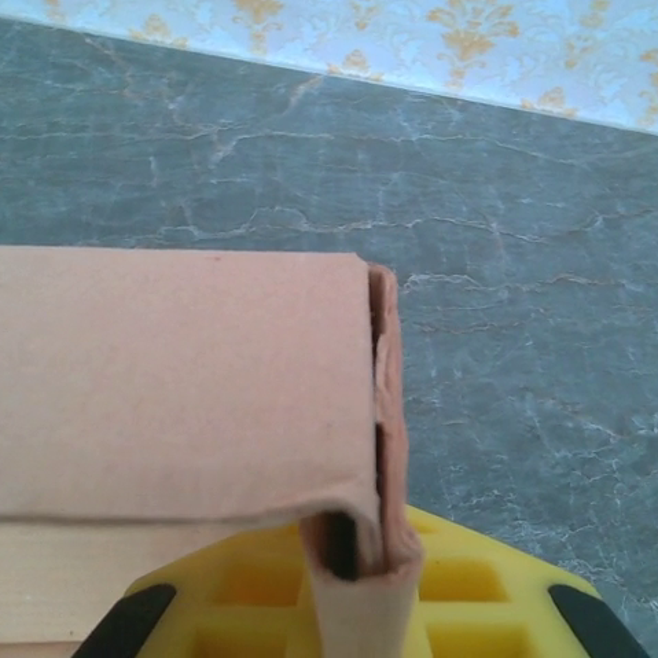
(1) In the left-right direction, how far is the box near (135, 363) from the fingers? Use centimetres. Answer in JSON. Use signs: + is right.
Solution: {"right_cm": -3.1}
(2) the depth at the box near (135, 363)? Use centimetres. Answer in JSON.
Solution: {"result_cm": 7.3}
